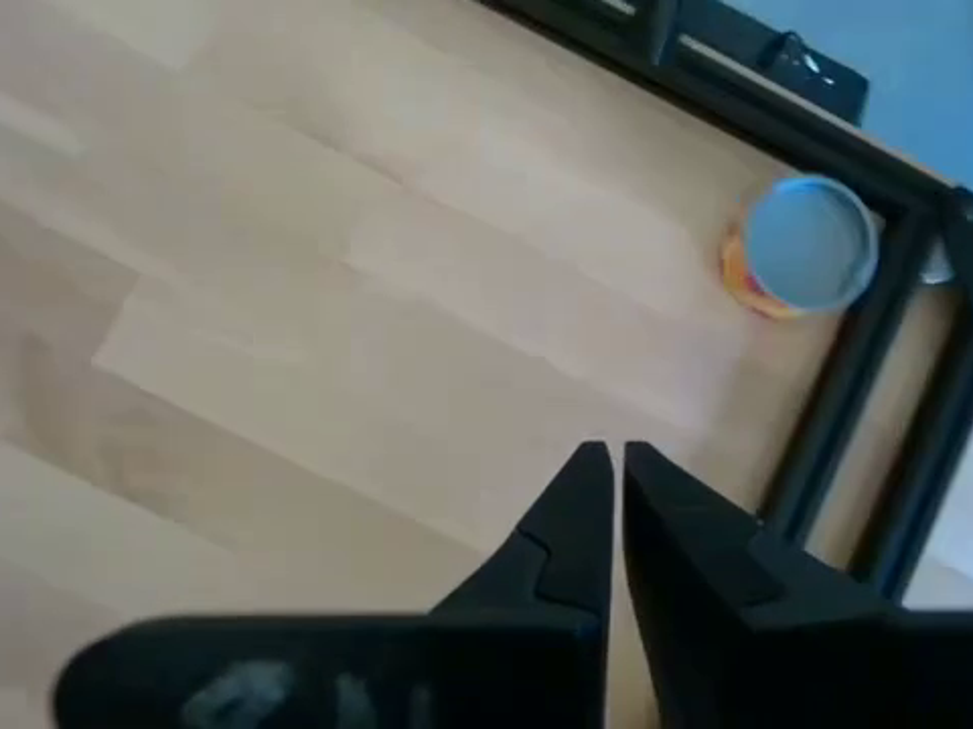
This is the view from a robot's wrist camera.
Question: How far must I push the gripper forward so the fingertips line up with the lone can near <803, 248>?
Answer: About 21.1 cm

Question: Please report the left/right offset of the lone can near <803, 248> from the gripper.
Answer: Right by 10.9 cm

